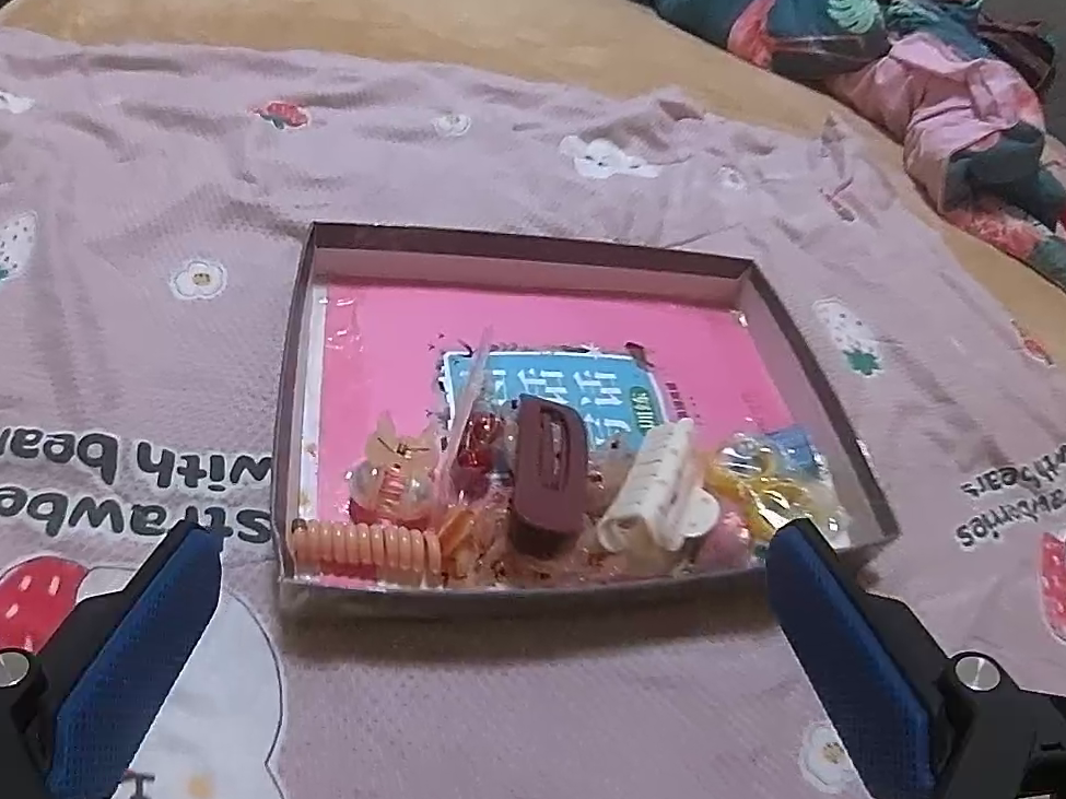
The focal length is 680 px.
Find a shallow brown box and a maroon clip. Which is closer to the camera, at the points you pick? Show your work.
Shallow brown box: pixel (340, 253), depth ≈ 39.7 cm
Maroon clip: pixel (547, 509), depth ≈ 27.4 cm
Compare the depths: 27.4 < 39.7
Answer: maroon clip
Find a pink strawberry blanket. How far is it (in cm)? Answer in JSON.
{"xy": [0, 347], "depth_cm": 29.8}
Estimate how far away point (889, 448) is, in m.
0.385
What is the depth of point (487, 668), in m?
0.253
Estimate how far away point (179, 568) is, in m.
0.093
